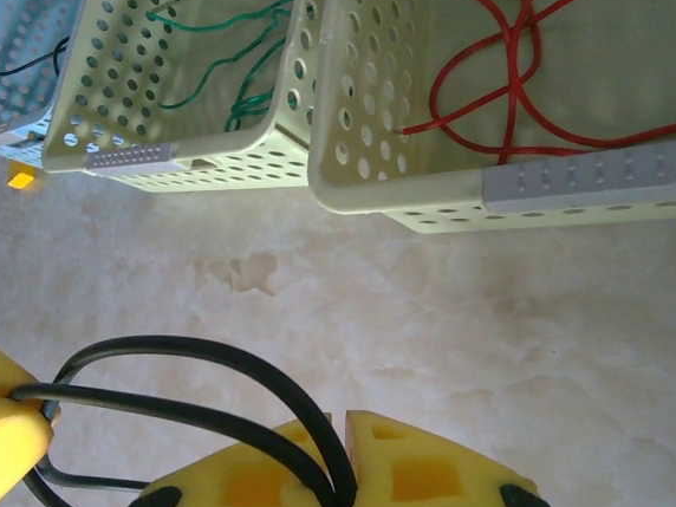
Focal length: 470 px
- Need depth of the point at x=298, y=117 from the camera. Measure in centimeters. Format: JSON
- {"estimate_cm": 20.3}
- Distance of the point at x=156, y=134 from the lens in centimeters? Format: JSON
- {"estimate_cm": 36.9}
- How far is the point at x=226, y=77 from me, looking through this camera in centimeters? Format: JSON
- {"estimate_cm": 34.7}
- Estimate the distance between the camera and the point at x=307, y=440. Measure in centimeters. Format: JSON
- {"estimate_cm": 7.6}
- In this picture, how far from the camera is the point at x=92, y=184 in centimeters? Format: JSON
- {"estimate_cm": 42.7}
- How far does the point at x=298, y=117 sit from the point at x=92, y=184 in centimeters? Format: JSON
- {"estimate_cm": 30.8}
